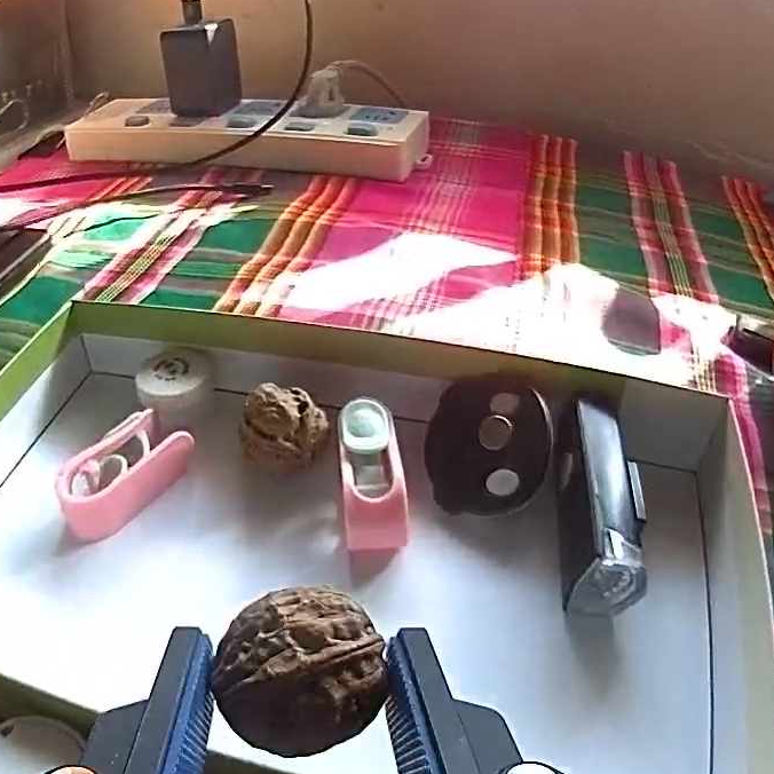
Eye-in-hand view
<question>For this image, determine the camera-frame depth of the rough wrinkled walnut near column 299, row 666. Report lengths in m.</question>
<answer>0.108 m from the camera.</answer>
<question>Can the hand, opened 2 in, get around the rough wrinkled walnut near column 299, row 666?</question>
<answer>Yes</answer>
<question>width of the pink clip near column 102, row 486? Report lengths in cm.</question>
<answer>Just about 2.6 cm.</answer>
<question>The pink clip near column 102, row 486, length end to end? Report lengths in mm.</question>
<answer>Roughly 47 mm.</answer>
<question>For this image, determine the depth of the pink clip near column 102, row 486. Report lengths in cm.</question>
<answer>22.0 cm from the camera.</answer>
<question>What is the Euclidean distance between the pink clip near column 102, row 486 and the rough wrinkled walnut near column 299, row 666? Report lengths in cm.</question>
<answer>Approximately 13.1 cm.</answer>
